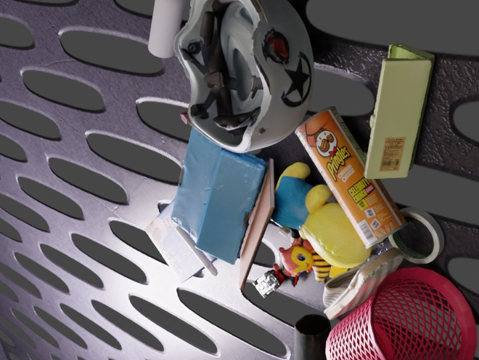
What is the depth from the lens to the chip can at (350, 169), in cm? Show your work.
Edges: (312, 115), (387, 236)
True span across the view ≈ 22.1 cm
Span in the image = √((387 − 312)² + (236 − 115)²) = 142 px
Focal length ≈ 670 px
Distance from the camera = focal length × true span / span in the image = 670 × 22.1 / 142 = 104.3 cm
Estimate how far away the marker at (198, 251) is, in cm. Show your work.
Edges: (177, 225), (217, 275)
True span across the view ≈ 13.3 cm
Span in the image = √((217 − 177)² + (275 − 225)²) = 64 px
Distance from the camera = focal length × true span / span in the image = 670 × 13.3 / 64 = 139.2 cm
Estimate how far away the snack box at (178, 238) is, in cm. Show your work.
Edges: (166, 204), (215, 276)
True span across the view ≈ 19.1 cm
Span in the image = √((215 − 166)² + (276 − 204)²) = 87 px
Distance from the camera = focal length × true span / span in the image = 670 × 19.1 / 87 = 147.1 cm
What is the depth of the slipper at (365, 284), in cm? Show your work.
Edges: (323, 303), (403, 259)
True span across the view ≈ 15.0 cm
Span in the image = √((403 − 323)² + (303 − 259)²) = 91 px
Distance from the camera = focal length × true span / span in the image = 670 × 15.0 / 91 = 110.4 cm
